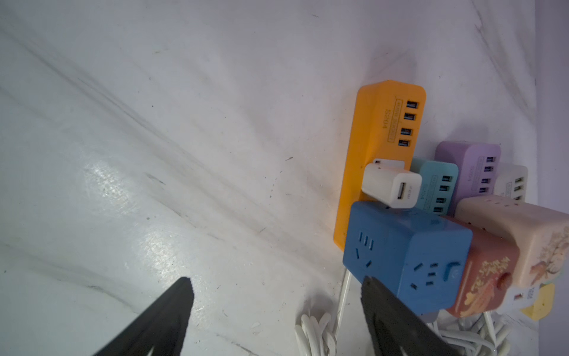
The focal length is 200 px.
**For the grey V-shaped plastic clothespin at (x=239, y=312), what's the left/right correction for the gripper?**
I don't see any grey V-shaped plastic clothespin in this image.

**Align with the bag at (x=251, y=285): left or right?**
I don't see the bag anywhere in the frame.

**Where is the orange socket strip at (x=369, y=138) relative to my fingertips, in my own frame?**
Right 0.075 m / up 0.037 m / forward 0.103 m.

**How far sideways must you move the gripper to be aligned with the blue cube plug at (x=406, y=255)?**
Right 0.078 m.

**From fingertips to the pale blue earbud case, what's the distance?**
This image doesn't seem to have a pale blue earbud case in it.

